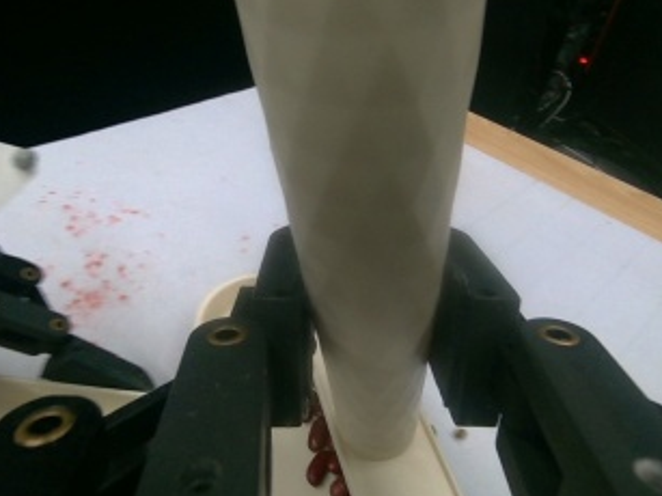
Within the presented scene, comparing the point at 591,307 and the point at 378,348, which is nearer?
the point at 378,348

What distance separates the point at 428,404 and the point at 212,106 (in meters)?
0.339

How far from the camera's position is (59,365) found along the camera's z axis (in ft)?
0.583

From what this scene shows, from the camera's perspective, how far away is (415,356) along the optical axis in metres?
0.088

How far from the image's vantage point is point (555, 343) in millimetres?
68

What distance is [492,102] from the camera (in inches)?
58.90

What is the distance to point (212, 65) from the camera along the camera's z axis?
1.081 meters

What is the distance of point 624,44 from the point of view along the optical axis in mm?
1524

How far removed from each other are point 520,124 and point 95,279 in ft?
5.673

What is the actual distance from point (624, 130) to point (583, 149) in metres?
0.173

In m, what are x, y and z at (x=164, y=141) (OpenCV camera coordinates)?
(-0.139, -0.089, 0.389)

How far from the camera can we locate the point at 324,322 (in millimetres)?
83

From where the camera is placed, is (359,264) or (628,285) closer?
(359,264)

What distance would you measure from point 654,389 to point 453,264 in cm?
22.2

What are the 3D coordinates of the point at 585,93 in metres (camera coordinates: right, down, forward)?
(0.910, -0.552, 1.675)

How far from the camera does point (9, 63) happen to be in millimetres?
739
